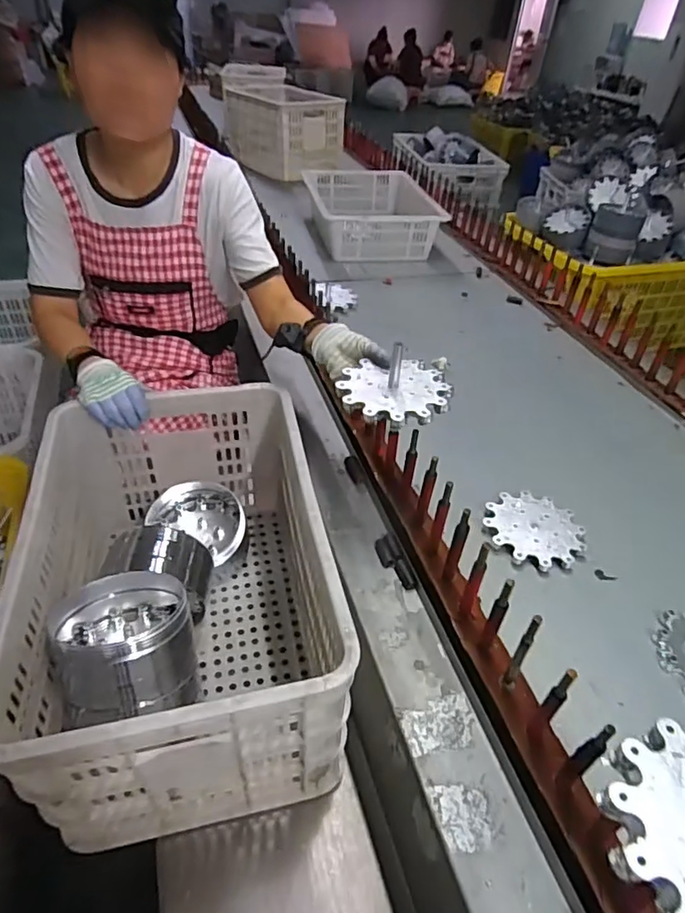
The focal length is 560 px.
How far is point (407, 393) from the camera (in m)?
0.701
